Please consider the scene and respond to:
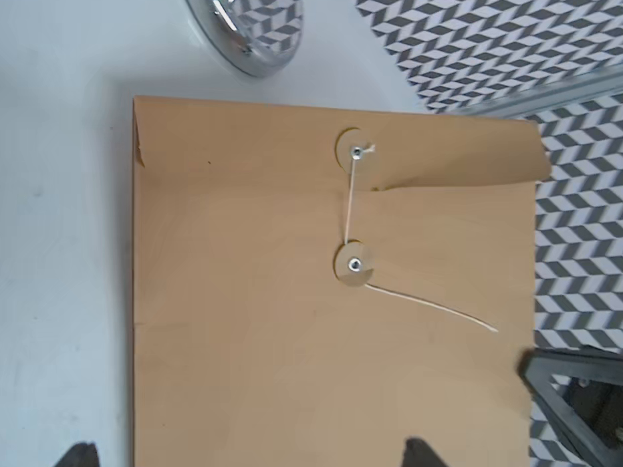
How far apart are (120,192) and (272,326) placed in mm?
108

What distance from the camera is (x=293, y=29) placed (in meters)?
0.402

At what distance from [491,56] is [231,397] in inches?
26.93

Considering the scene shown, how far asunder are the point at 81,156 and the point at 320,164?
0.126 m

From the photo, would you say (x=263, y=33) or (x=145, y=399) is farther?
(x=263, y=33)

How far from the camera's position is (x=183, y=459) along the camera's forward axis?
0.236 metres

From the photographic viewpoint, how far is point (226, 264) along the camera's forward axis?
0.240 m

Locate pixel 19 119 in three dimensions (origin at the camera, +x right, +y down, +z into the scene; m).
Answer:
(-0.136, -0.049, 0.183)

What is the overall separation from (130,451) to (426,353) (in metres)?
0.173

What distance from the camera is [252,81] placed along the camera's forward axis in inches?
14.57

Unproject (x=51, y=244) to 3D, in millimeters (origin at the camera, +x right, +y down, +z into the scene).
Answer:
(-122, 6, 194)

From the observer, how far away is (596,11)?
67.3 centimetres

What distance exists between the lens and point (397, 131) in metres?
0.255

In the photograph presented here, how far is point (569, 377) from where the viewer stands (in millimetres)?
330

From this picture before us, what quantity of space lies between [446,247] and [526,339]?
76 millimetres

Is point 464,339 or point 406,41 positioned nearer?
point 464,339

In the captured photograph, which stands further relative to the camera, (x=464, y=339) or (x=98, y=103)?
(x=464, y=339)

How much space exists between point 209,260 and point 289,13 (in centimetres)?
25.6

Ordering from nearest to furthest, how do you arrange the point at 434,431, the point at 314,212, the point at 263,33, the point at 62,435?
the point at 62,435
the point at 314,212
the point at 434,431
the point at 263,33

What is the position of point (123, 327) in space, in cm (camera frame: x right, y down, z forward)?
(-9.9, 4.7, 22.6)

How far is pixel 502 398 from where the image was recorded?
310 millimetres

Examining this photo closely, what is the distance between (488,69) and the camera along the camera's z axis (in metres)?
0.776

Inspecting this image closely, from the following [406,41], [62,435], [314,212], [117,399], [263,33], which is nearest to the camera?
[62,435]
